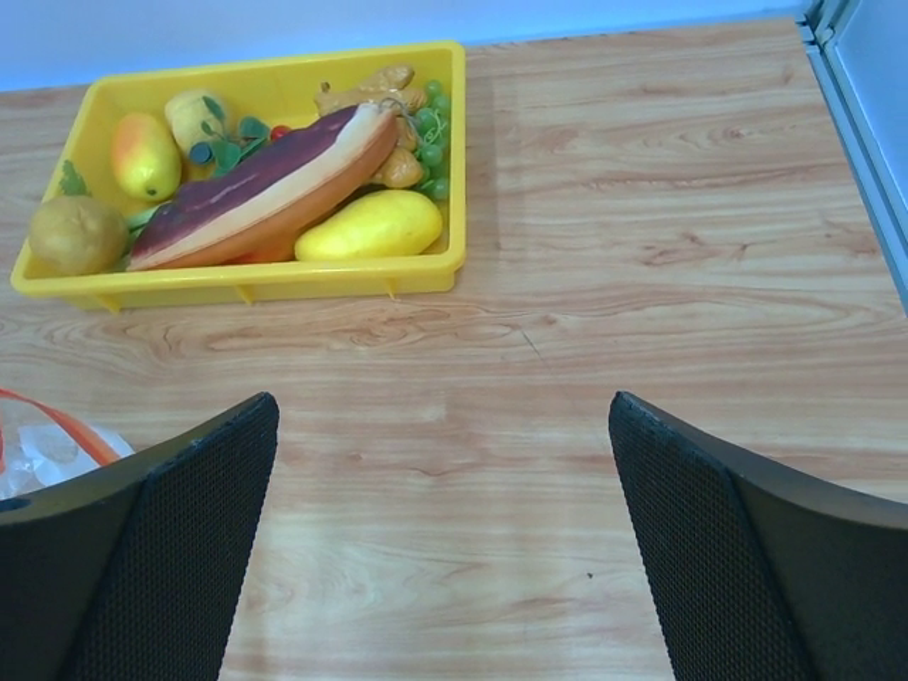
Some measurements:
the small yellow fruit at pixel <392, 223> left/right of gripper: Left
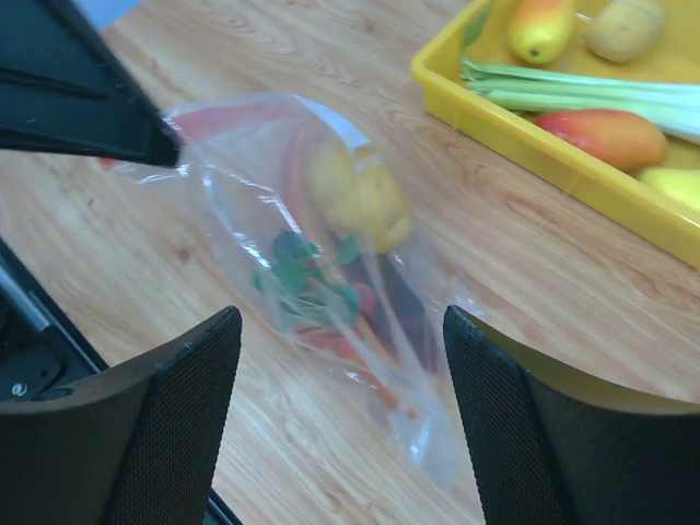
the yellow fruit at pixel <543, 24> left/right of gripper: Right
